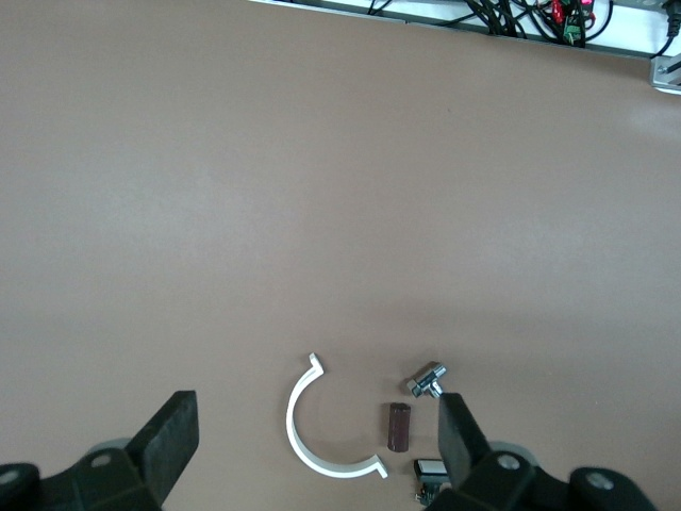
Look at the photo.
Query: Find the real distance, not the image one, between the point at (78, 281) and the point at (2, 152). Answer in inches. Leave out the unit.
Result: 7.9
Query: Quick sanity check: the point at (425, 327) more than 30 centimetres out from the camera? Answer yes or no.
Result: Yes
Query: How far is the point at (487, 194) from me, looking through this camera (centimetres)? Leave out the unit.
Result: 60.0
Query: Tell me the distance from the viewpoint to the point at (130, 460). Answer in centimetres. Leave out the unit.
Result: 11.1
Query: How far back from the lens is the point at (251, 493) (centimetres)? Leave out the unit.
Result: 58.1
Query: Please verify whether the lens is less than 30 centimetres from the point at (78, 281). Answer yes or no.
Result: No
